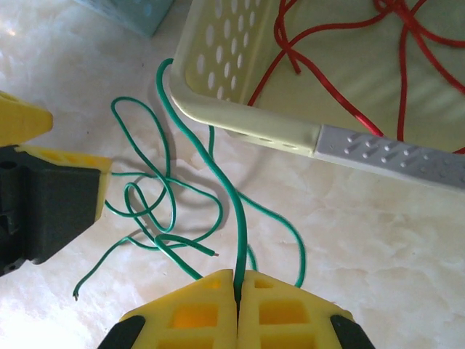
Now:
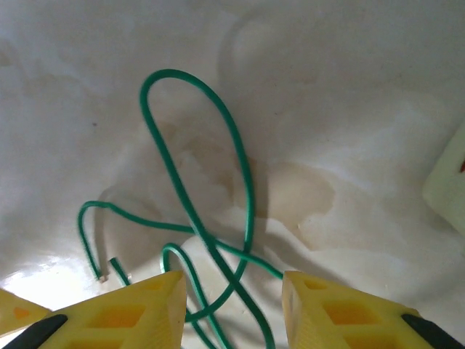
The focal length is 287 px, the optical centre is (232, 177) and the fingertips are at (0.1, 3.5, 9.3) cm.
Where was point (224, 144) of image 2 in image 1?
[153, 129]
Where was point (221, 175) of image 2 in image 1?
[153, 143]
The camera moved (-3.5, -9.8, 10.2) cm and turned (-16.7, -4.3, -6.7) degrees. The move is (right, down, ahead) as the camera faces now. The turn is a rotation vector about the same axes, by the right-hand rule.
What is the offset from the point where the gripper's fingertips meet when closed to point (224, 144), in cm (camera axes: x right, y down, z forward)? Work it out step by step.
Match in image 1: (153, 129)
Lens distortion: small
Without the rotation = (153, 129) rotated by (16.7, 4.3, 6.7) degrees = (181, 29)
Parallax in y = 29 - 144 = -115 px
Pixels from centre = 29 - 177 = -148 px
Depth = (focal length * move down - pixels from centre * move ahead) / parallax = (287 * (-9.8) - (-148) * 10.2) / (-115) = (-2812.6 - (-1509.6)) / (-115) = -1303 / (-115) = 11.3 cm
Right of the camera = (x - centre x) * depth / focal length = (224 - 232) * 11.3 / 287 = -0.3 cm
Down from the camera = (y - centre y) * depth / focal length = (144 - 177) * 11.3 / 287 = -1.3 cm
From the fingertips = (right, down, depth) - fingertips = (-0.3, -1.3, 11.3) - (0.1, 3.5, 9.3) = (-0.4, -4.8, 2.0) cm
Between the fingers? no
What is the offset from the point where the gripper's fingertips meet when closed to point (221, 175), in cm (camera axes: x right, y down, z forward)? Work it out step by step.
Match in image 1: (153, 143)
Lens distortion: small
Without the rotation = (153, 143) rotated by (16.7, 4.3, 6.7) degrees = (180, 45)
Parallax in y = 45 - 175 = -130 px
Pixels from centre = 45 - 177 = -132 px
Depth = (focal length * move down - pixels from centre * move ahead) / parallax = (287 * (-9.8) - (-132) * 10.2) / (-130) = (-2812.6 - (-1346.4)) / (-130) = -1466.2 / (-130) = 11.3 cm
Right of the camera = (x - centre x) * depth / focal length = (221 - 232) * 11.3 / 287 = -0.4 cm
Down from the camera = (y - centre y) * depth / focal length = (175 - 177) * 11.3 / 287 = -0.1 cm
From the fingertips = (right, down, depth) - fingertips = (-0.4, -0.1, 11.3) - (0.1, 3.5, 9.3) = (-0.5, -3.6, 2.0) cm
Between the fingers? no
